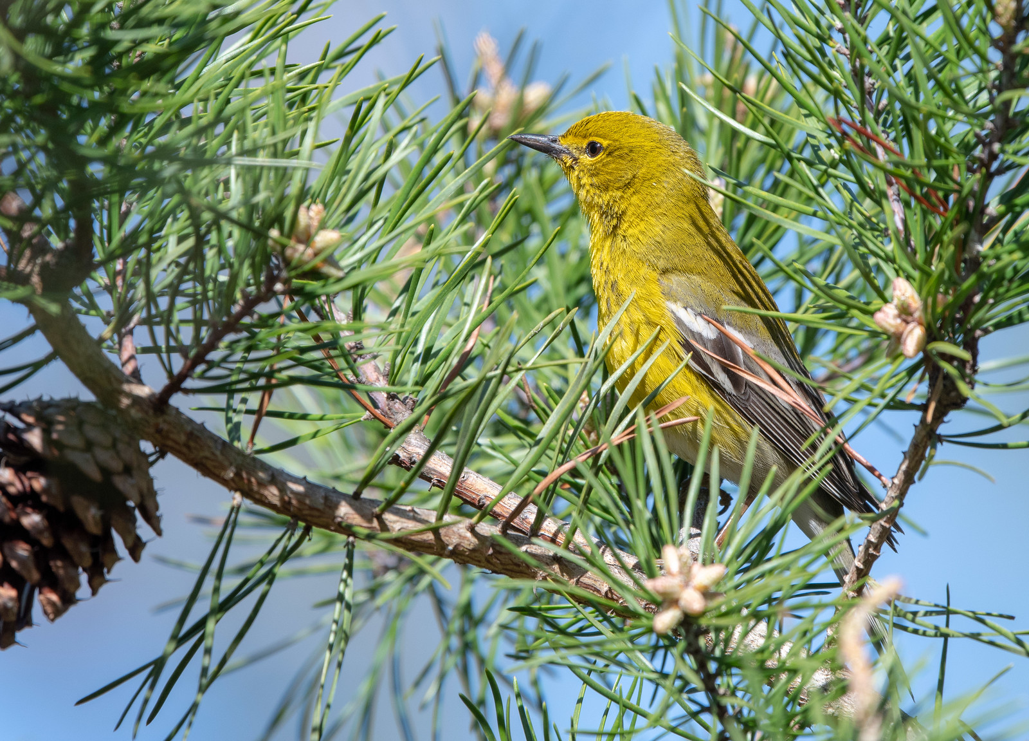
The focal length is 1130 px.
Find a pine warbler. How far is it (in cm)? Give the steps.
Pixel: (678, 301)
Opposite edges: (584, 120), (847, 569)
Apparent span = sqrt((847 - 584)**2 + (569 - 120)**2) = 520 px
Real span ~ 11.0 cm
Depth = focal length * real span / apparent span = 1130 * 11.0 / 520 = 23.9 cm
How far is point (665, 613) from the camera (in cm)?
12.9
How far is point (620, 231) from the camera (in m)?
0.243
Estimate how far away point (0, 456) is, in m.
0.132
